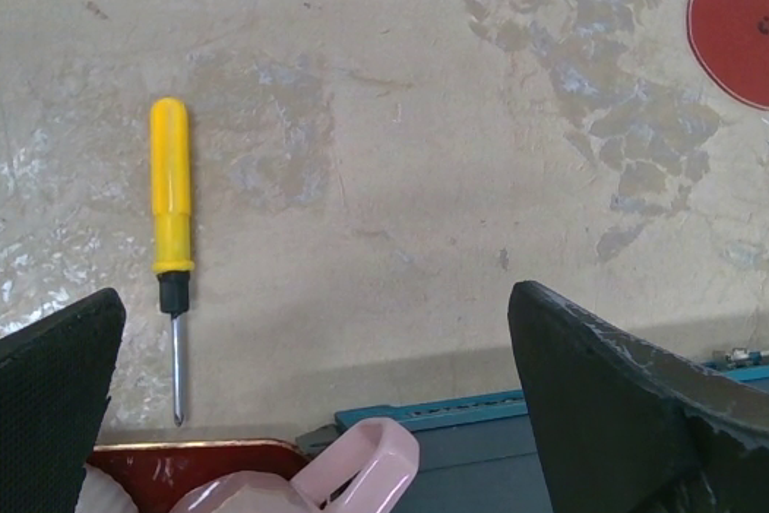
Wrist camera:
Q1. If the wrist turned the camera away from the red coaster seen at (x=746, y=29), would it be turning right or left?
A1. Left.

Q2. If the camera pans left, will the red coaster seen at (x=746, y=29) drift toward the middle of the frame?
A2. No.

